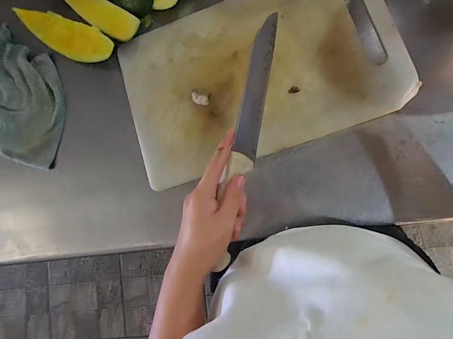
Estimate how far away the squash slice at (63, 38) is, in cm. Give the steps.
Endpoints: (12, 8), (114, 46)
True size ≈ 17.2 cm
Size in the image = √((114 - 12)² + (46 - 8)²) = 109 px
Focal length ≈ 280 px
Depth = focal length × true size / size in the image = 280 × 17.2 / 109 = 44.2 cm
